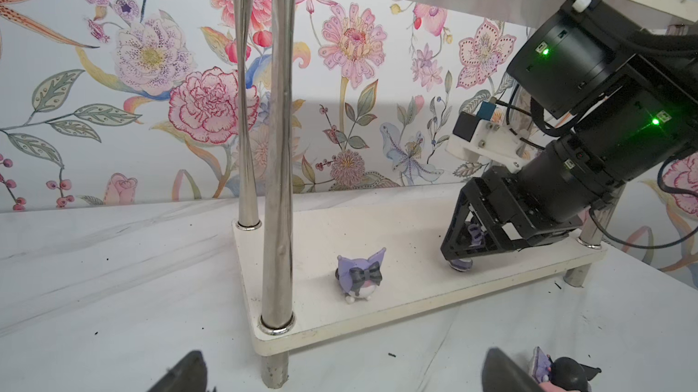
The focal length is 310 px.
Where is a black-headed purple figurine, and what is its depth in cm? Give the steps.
Pixel: (357, 273)
Endpoints: (338, 280), (380, 273)
Size in the image = √((380 - 338)² + (280 - 273)²) = 43 px
Physical size ≈ 3.8 cm
Distance from the camera = focal length · physical size / size in the image = 310 · 3.8 / 43 = 27.4 cm
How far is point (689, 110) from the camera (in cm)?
20.5
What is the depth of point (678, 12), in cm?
30.3
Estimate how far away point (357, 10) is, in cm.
62.4
